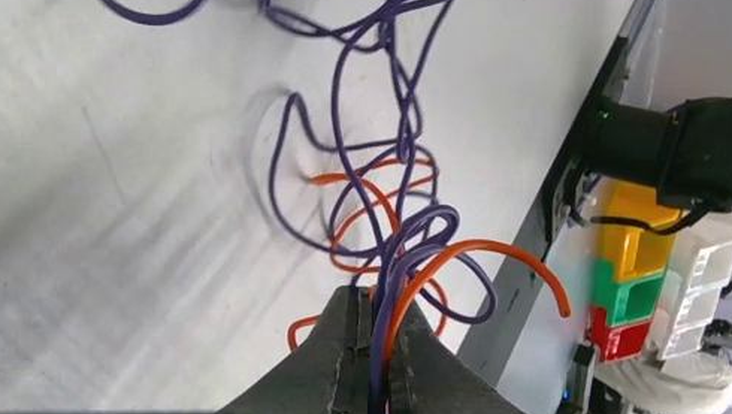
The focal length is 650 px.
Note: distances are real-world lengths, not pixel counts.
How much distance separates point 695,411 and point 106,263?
3337 millimetres

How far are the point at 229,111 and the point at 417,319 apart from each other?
0.254 ft

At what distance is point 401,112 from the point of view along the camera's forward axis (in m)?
0.225

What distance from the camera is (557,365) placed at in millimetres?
794

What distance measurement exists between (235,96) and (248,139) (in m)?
0.013

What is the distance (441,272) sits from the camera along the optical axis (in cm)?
33.3

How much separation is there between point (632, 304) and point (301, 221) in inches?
33.04

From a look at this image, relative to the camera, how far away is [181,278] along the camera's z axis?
6.47 inches

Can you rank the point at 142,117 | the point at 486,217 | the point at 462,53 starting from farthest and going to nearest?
the point at 486,217, the point at 462,53, the point at 142,117

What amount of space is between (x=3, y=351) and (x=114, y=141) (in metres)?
0.047

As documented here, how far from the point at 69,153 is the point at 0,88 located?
0.060 feet

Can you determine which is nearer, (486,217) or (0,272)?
(0,272)

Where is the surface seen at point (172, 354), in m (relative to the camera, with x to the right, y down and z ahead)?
(-0.050, 0.038, 0.169)

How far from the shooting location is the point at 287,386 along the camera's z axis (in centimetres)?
8.6

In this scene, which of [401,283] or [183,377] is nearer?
[401,283]

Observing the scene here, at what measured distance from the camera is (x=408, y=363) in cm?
9.5

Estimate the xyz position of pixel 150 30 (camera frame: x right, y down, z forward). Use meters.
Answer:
(-0.045, -0.037, 0.137)

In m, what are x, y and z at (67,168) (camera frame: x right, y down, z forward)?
(-0.058, -0.008, 0.129)

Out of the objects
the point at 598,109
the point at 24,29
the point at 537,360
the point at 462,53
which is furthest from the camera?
the point at 537,360

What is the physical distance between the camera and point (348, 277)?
24.1 centimetres

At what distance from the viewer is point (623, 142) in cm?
51.3

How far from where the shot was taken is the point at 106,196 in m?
0.139
